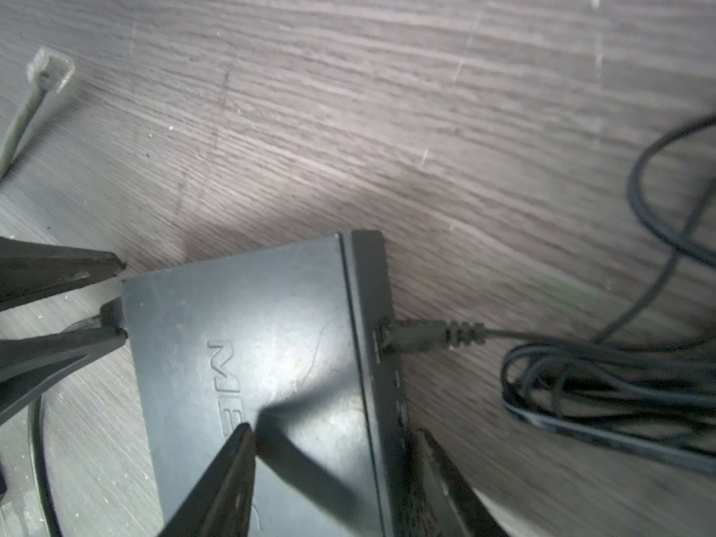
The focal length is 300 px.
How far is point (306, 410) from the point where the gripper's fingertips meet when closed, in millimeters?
20

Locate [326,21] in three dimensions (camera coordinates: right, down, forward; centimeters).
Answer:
(-1.1, -7.5, 9.7)

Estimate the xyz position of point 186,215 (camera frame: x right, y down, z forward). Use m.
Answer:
(-0.077, -0.022, 0.131)

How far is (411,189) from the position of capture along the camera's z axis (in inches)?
3.62

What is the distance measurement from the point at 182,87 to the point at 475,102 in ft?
0.384

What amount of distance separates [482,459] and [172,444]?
0.354ft

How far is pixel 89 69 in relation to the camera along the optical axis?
14.8 cm

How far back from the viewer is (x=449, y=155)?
0.285ft

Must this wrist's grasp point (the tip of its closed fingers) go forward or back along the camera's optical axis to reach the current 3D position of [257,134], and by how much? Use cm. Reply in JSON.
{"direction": "forward", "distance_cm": 1.8}

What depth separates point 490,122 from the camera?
82mm

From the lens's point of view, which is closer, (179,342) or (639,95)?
(639,95)

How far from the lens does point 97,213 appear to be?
0.158m

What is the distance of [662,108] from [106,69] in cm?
21.2

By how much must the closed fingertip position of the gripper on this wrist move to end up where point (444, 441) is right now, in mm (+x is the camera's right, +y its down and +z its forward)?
(32, 0, 2)

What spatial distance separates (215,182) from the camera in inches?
4.81

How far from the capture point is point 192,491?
0.218ft

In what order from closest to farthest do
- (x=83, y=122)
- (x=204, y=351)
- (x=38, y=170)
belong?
(x=204, y=351)
(x=83, y=122)
(x=38, y=170)

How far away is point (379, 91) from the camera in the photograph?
0.304 ft

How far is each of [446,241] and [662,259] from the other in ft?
0.155

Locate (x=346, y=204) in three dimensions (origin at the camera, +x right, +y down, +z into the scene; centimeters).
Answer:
(-0.4, -2.0, 10.1)

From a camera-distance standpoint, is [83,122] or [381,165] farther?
[83,122]

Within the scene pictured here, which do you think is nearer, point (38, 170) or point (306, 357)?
point (306, 357)

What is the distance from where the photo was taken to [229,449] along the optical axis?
0.259ft

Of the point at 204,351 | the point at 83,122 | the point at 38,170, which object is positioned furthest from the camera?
the point at 38,170

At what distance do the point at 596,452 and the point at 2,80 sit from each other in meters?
0.350

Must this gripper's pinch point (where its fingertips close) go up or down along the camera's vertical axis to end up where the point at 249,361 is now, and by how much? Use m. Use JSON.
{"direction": "up", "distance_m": 0.025}

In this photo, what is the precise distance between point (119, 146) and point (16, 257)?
0.208 feet
